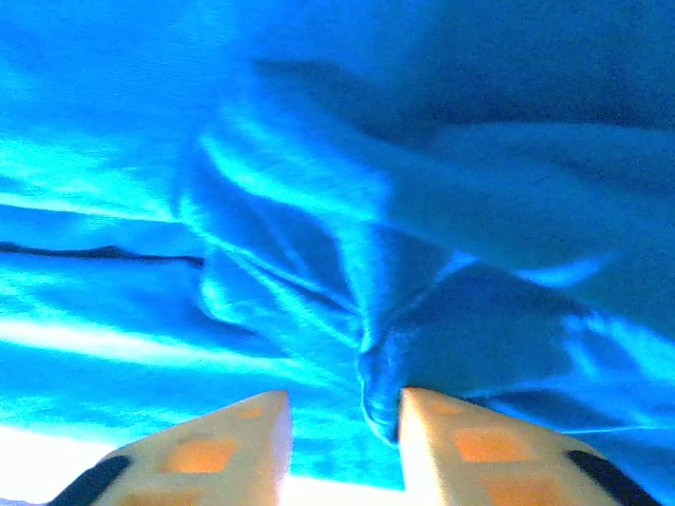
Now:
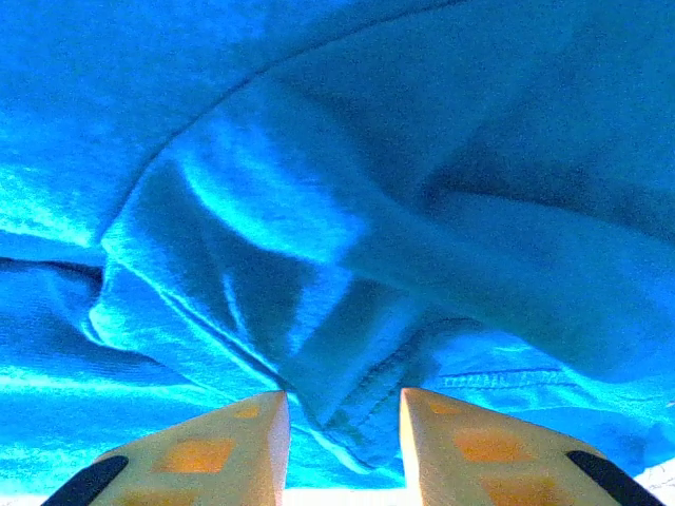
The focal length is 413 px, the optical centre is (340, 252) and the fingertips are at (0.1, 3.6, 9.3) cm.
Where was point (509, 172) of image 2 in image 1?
[521, 92]
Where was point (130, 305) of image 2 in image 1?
[226, 278]
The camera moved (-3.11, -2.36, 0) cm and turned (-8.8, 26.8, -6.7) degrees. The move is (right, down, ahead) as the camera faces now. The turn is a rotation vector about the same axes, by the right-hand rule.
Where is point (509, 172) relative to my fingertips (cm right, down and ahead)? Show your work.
Match in image 1: (521, 92)
Lens distortion: small
With the camera's turn undone = (521, 92) rotated by (8.8, -26.8, 6.7) degrees = (342, 44)
Disparity in x = 342 − 509 = -167 px
Pixels from centre = 342 − 340 = 2 px
Depth = (focal length × move right − pixels from centre × move ahead) ÷ disparity = (413 × (-3.11) − 2 × 0) ÷ (-167) = (-1284.43 − 0) ÷ (-167) = -1284.43 ÷ (-167) = 7.7 cm
Right of the camera = (x − centre x) × depth ÷ focal length = (509 − 340) × 7.7 ÷ 413 = 3.2 cm
Down from the camera = (y − centre y) × depth ÷ focal length = (172 − 252) × 7.7 ÷ 413 = -1.5 cm
From the fingertips = (right, down, depth) − fingertips = (3.2, -1.5, 7.7) − (0.1, 3.6, 9.3) = (3.1, -5.1, -1.6) cm
Between the fingers? no
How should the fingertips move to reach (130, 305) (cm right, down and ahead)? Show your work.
Match in image 1: (226, 278)
Lens distortion: small
With the camera's turn undone = (226, 278) rotated by (8.8, -26.8, 6.7) degrees = (-35, 180)
Disparity in x = -35 − 130 = -165 px
Pixels from centre = -35 − 340 = -375 px
Depth = (focal length × move right − pixels from centre × move ahead) ÷ disparity = (413 × (-3.11) − (-375) × 0) ÷ (-165) = (-1284.43 − 0) ÷ (-165) = -1284.43 ÷ (-165) = 7.8 cm
Right of the camera = (x − centre x) × depth ÷ focal length = (130 − 340) × 7.8 ÷ 413 = -4.0 cm
Down from the camera = (y − centre y) × depth ÷ focal length = (305 − 252) × 7.8 ÷ 413 = 1.0 cm
From the fingertips = (right, down, depth) − fingertips = (-4.0, 1.0, 7.8) − (0.1, 3.6, 9.3) = (-4.1, -2.6, -1.5) cm
Between the fingers? no
